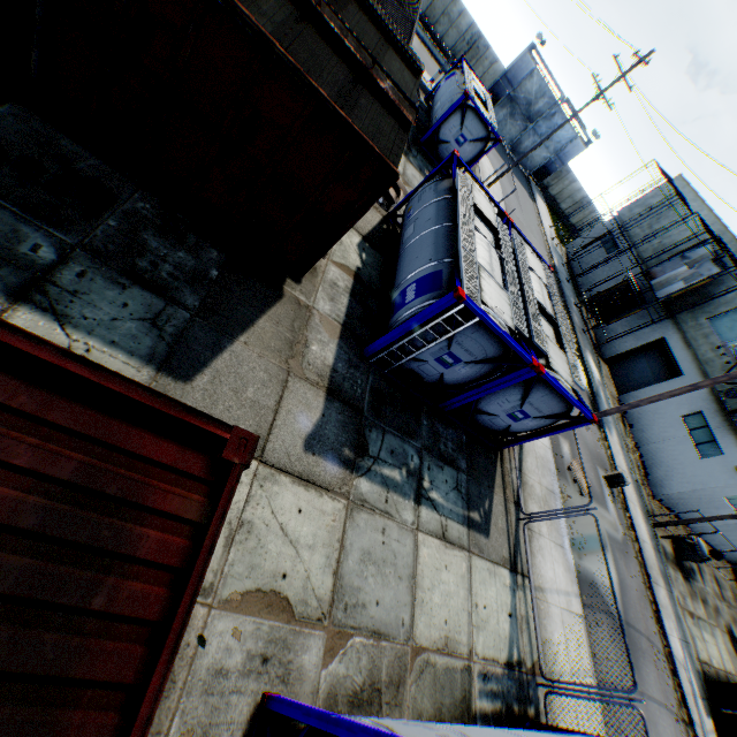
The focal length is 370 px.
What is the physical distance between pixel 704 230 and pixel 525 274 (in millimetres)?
25780

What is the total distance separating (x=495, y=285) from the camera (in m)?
9.03

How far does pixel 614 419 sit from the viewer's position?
23453 mm

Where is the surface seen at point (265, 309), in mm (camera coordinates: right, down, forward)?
(-2161, -1243, 7727)

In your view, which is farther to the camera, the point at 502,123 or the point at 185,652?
the point at 502,123

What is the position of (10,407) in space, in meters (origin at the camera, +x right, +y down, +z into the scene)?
(-2.18, 0.24, 2.25)

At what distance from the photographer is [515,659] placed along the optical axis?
28.1ft

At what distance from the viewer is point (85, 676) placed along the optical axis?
2.01 metres

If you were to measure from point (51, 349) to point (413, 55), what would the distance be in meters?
10.5

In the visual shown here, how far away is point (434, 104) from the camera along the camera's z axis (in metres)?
20.9

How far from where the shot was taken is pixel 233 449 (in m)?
2.95

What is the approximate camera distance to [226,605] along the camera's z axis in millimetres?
5117

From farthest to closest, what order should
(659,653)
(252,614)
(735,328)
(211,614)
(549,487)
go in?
(735,328) → (659,653) → (549,487) → (252,614) → (211,614)

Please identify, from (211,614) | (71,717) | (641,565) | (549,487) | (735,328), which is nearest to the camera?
(71,717)

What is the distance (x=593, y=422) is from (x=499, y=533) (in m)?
3.98

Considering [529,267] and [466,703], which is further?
[529,267]

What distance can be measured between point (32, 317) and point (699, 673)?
84.8 ft

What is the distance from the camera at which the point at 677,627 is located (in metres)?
16.4

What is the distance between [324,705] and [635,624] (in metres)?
14.6

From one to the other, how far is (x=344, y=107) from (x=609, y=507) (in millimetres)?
19469

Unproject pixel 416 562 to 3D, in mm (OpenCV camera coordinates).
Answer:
(1002, 4069, 7727)

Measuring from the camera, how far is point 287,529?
20.1 feet

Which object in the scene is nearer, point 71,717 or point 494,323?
point 71,717
